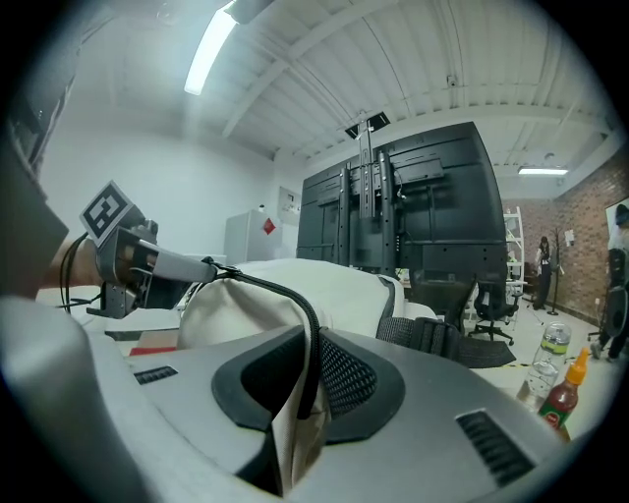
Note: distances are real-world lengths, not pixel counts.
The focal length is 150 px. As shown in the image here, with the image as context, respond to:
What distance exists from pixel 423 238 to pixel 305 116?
225.9cm

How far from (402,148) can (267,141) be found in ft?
7.896

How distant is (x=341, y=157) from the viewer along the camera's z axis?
2207 millimetres

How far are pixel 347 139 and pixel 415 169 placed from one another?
2212 mm

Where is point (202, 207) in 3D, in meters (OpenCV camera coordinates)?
(-1.432, -0.556, 1.611)

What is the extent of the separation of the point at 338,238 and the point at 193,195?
1951 millimetres

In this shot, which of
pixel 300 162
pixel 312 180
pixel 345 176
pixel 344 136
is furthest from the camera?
pixel 300 162

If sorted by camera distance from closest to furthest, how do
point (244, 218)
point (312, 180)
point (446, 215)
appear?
point (446, 215) → point (312, 180) → point (244, 218)

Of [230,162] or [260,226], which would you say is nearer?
[260,226]

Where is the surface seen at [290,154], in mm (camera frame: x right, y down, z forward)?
(-445, -1795, 2469)

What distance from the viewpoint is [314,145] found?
2.303 meters

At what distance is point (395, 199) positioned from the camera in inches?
21.27

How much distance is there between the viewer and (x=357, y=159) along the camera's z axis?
812 mm

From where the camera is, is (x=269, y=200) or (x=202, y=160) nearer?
(x=202, y=160)

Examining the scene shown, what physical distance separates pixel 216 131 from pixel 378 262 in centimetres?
274.3

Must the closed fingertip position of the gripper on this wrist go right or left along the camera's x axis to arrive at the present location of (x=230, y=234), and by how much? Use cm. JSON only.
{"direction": "left", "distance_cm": 103.1}

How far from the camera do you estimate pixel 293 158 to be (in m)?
2.519

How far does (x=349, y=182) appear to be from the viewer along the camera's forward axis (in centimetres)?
71.8

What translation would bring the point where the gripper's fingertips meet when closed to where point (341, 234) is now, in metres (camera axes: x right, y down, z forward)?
(0.135, -0.131, 0.583)

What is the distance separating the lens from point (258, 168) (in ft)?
7.078

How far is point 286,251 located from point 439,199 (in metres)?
2.164

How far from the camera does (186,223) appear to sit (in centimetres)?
147.3

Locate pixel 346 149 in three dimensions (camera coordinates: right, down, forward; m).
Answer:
(0.527, -1.662, 2.136)

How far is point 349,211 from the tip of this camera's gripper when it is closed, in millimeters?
663

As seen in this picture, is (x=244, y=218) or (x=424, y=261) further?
(x=244, y=218)

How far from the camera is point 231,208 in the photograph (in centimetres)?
187.3
